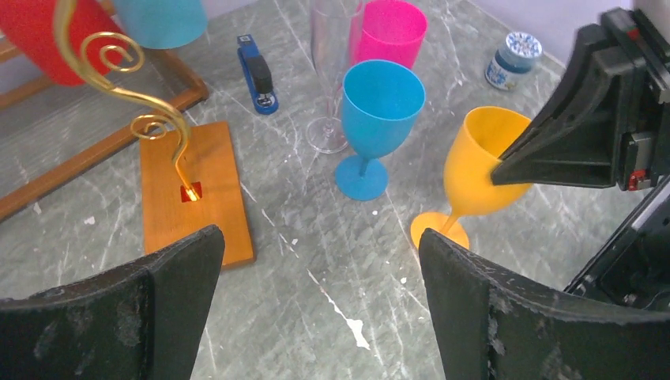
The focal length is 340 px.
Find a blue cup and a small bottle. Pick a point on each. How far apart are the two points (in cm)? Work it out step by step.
Blue cup: at (382, 87), depth ≈ 37.9 cm
Small bottle: at (517, 55), depth ≈ 52.5 cm
Difference in the image plane ≈ 25.0 cm
Depth difference = 52.5 - 37.9 = 14.6 cm
Distance = sqrt(difference in the image plane^2 + depth difference^2) = sqrt(25.0^2 + 14.6^2) = 29.0 cm
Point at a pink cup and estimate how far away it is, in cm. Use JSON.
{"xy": [394, 20], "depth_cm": 42.9}
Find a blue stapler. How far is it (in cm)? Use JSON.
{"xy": [252, 61], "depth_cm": 50.2}
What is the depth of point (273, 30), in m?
0.62
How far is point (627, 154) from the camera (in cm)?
20.6
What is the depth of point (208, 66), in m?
0.57
